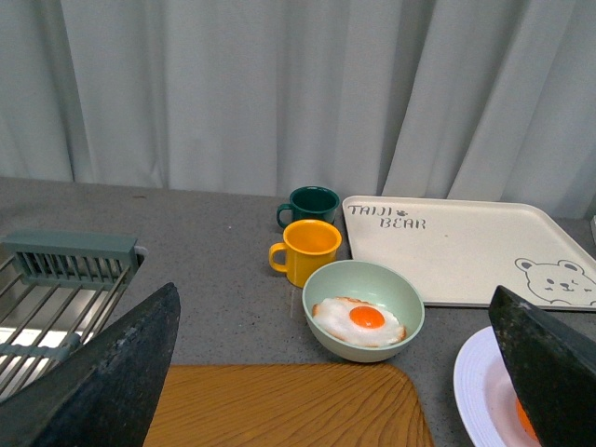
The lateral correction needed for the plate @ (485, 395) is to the right.
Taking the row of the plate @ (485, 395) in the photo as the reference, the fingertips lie above it.
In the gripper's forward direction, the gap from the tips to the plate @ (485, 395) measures 149 millimeters.
